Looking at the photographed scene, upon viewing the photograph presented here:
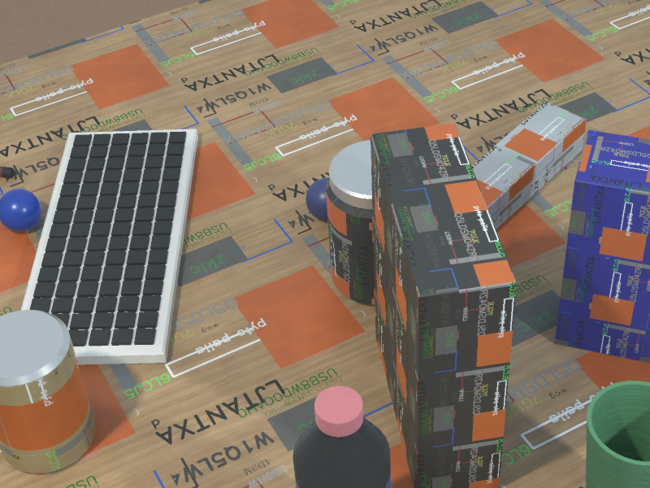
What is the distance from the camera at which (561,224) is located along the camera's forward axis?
1094 mm

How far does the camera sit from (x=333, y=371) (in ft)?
3.211

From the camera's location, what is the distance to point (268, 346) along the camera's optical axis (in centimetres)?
100.2

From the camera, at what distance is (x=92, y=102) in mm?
1267

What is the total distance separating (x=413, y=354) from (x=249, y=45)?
2.052 ft

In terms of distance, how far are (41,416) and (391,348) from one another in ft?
0.861

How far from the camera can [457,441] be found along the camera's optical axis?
2.758ft

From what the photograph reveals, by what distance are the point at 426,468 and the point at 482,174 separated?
0.331 meters

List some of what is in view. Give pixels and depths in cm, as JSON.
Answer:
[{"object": "can", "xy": [41, 394], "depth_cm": 85.7}, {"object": "ball", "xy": [19, 210], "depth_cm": 109.5}]

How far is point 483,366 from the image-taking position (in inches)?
31.11

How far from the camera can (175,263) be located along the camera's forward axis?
1062mm

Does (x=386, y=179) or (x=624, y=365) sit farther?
(x=624, y=365)

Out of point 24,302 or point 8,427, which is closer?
point 8,427

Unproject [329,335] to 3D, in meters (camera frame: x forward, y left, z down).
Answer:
(1.008, -0.004, 0.077)

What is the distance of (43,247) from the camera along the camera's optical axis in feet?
3.555

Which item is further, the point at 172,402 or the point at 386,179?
the point at 172,402

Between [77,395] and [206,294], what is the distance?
0.620 feet

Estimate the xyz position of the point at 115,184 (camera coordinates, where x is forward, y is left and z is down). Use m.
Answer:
(1.139, 0.199, -0.057)
